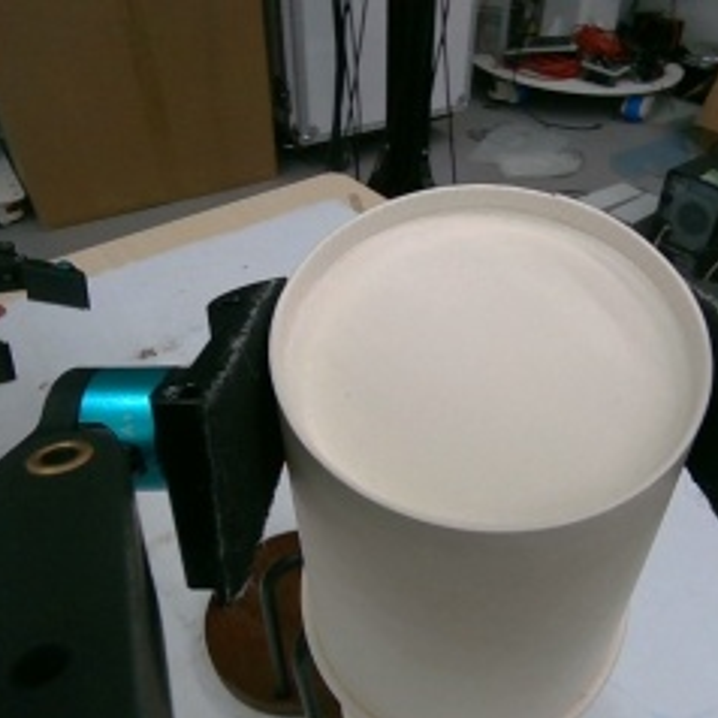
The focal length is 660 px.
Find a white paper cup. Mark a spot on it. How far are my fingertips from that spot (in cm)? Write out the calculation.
Where the fingertips would meet: pixel (476, 399), depth ≈ 11.2 cm
White paper cup: pixel (490, 342), depth ≈ 8.8 cm
Forward = object depth − fingertip depth = 8.8 − 11.2 = -2.4 cm
Right of the fingertips ≈ 0.0 cm
Down from the fingertips ≈ -0.9 cm
Straight-line distance = √(forward² + right² + down²) = √((-2.4)² + 0.0² + (-0.9)²) = 2.6 cm
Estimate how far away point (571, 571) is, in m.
0.078
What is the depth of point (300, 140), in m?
2.232
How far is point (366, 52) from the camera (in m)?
2.301
